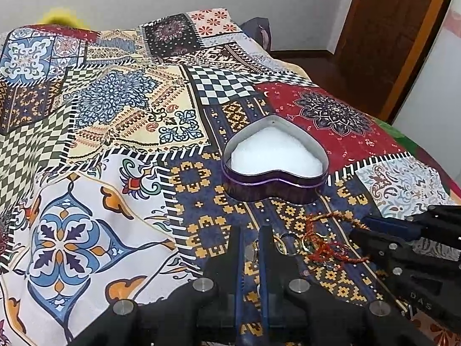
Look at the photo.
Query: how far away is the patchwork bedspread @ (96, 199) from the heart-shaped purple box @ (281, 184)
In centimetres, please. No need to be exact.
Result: About 16 centimetres.
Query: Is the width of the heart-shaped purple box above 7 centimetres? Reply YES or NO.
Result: YES.
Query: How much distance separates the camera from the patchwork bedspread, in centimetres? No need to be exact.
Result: About 19 centimetres.
